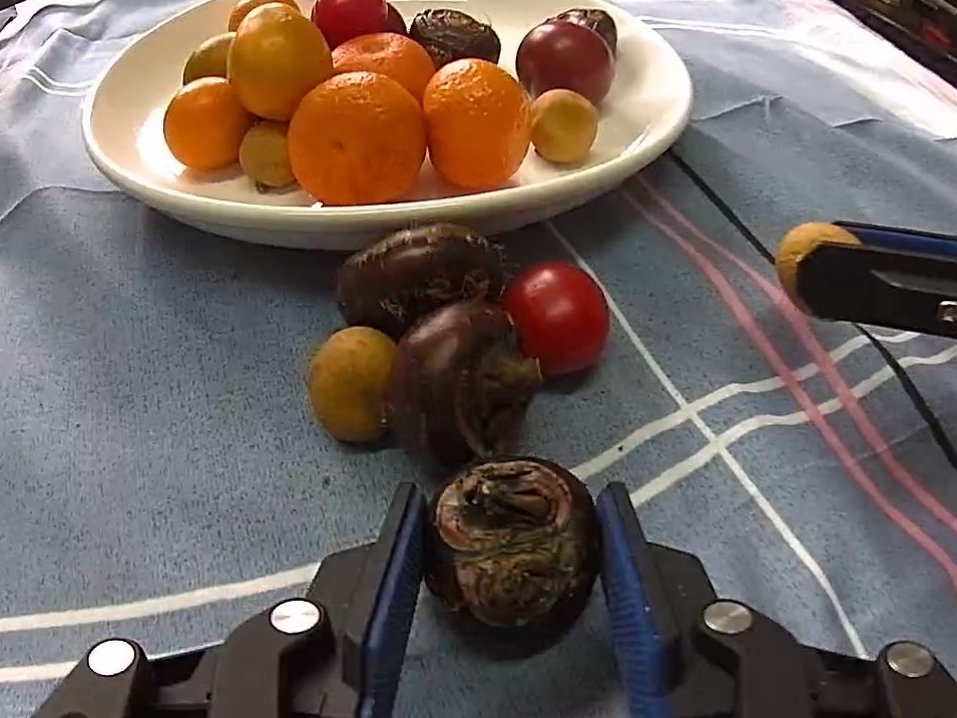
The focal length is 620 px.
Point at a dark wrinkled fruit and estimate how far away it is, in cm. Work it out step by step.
Location: (413, 273)
Endpoints: (340, 307), (496, 246)
Apparent size = √((496 - 340)² + (307 - 246)²) = 168 px
Physical size ≈ 4.0 cm
Depth = focal length × physical size / apparent size = 620 × 4.0 / 168 = 14.8 cm
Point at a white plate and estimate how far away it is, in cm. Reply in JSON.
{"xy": [646, 105], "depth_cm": 24.1}
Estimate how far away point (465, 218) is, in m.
0.16
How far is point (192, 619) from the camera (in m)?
0.11
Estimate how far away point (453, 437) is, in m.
0.12
